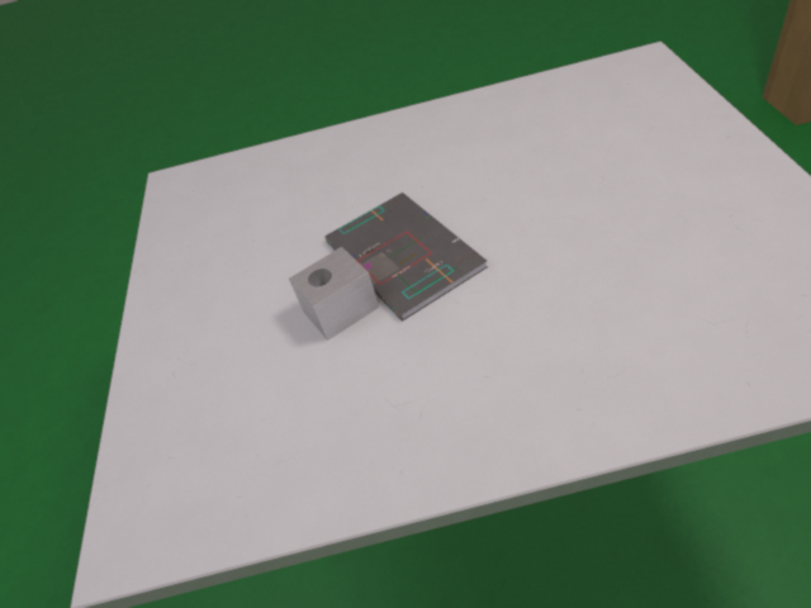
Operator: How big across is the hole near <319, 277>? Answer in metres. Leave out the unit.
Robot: 0.03
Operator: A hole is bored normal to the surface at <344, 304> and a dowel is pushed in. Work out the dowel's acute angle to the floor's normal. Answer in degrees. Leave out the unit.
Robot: 90
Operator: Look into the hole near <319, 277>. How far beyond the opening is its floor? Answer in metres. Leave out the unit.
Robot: 0.03
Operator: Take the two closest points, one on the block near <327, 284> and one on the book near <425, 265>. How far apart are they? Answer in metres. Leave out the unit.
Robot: 0.01
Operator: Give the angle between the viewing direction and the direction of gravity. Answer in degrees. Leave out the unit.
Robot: 43
